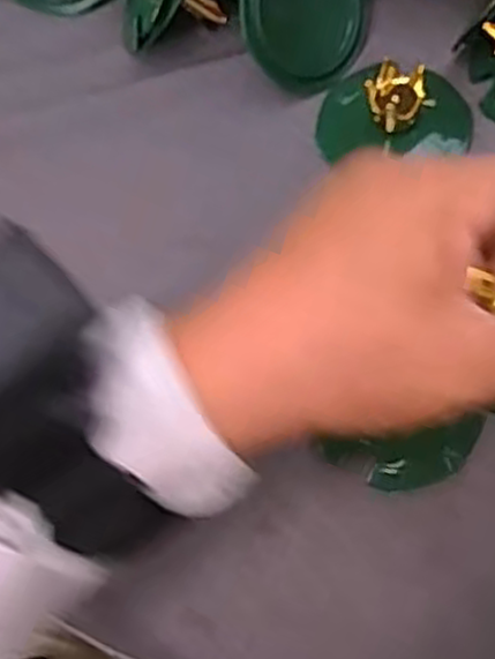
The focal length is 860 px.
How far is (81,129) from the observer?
457 millimetres

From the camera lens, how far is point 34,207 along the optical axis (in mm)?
437

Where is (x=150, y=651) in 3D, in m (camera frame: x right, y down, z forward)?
(-0.039, 0.131, 0.347)

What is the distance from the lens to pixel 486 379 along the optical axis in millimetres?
233

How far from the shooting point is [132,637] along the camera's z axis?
0.347 meters

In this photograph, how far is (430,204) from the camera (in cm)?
22.9

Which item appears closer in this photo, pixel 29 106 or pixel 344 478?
pixel 344 478

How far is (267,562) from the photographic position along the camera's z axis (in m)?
0.357

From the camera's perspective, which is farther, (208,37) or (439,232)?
(208,37)

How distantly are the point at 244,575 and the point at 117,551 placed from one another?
117mm

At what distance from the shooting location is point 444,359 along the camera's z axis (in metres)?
0.229

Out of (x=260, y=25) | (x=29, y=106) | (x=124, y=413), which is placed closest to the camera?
(x=124, y=413)

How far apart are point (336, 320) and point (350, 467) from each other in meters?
0.161

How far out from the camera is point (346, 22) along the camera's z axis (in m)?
0.446

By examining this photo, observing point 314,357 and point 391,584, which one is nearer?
point 314,357

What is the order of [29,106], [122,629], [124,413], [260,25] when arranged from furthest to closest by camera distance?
[29,106]
[260,25]
[122,629]
[124,413]

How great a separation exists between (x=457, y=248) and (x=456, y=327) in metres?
0.021

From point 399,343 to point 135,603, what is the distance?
185 mm

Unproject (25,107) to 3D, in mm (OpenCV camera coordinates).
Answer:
(-115, -115, 468)

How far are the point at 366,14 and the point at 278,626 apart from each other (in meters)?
0.311

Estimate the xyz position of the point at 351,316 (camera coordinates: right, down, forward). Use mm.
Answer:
(28, -3, 226)

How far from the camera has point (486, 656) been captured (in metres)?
0.333
